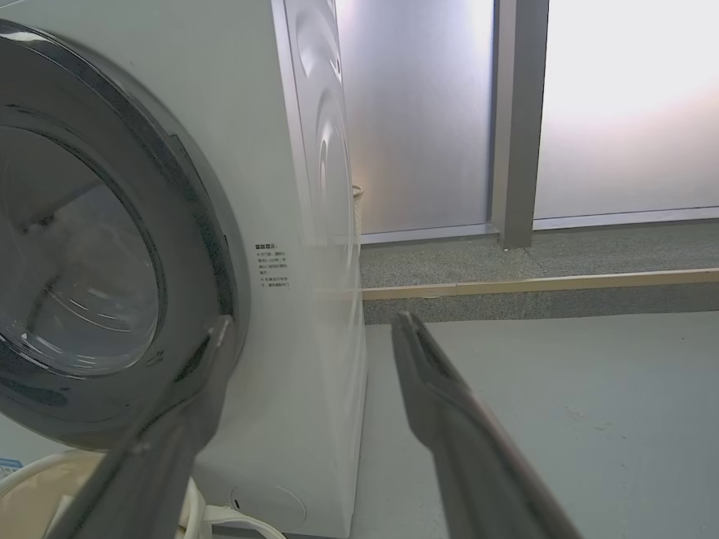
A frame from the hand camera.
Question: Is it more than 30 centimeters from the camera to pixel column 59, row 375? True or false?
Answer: true

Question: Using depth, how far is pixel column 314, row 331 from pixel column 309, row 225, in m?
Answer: around 0.117 meters

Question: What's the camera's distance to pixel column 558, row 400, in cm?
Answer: around 86.3 centimeters

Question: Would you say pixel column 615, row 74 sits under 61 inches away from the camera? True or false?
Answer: true

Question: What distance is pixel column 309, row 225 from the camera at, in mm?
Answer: around 413 millimeters

